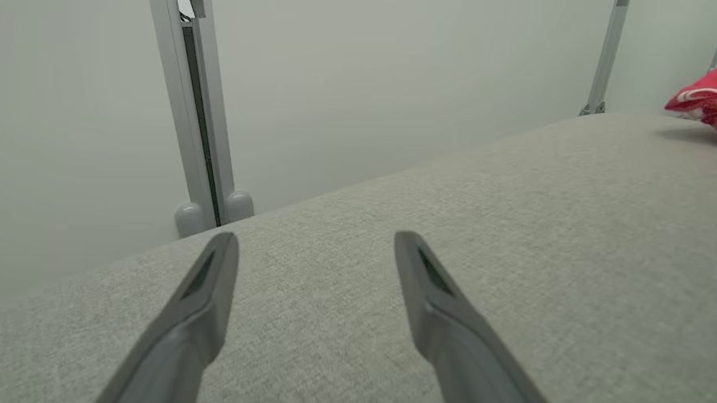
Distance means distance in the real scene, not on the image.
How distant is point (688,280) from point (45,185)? About 22.1 in.
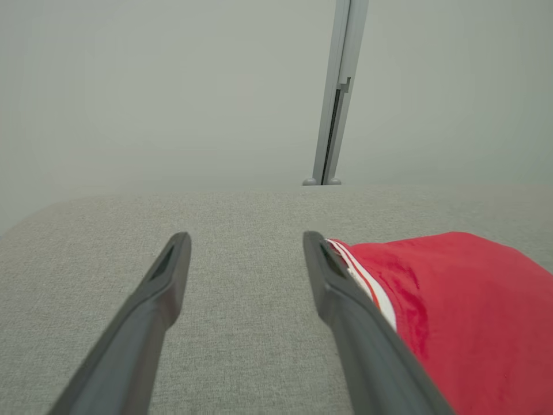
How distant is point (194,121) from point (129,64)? About 7.3 in.
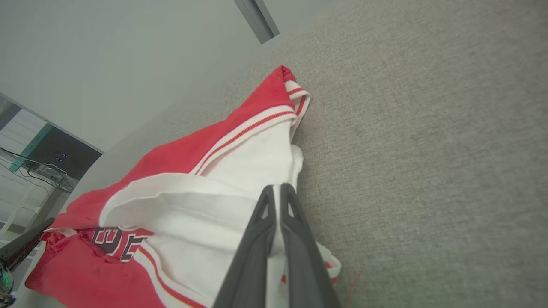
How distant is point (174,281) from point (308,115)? About 5.8 in.
